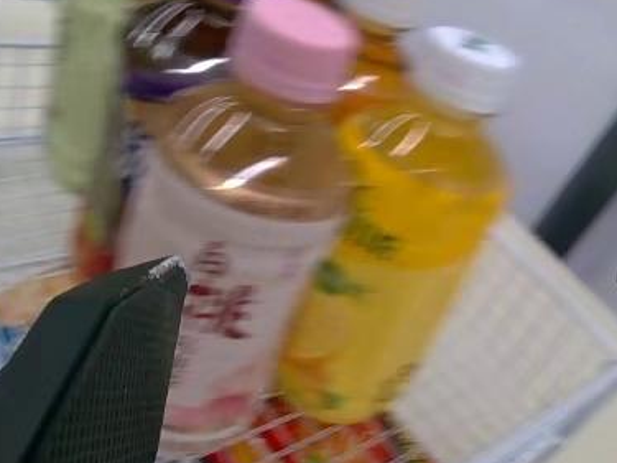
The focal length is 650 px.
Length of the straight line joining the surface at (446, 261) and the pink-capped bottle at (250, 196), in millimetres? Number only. 101
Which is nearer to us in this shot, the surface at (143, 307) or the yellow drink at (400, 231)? surface at (143, 307)
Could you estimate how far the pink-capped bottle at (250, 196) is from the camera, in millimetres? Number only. 168
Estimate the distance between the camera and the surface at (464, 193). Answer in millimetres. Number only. 226
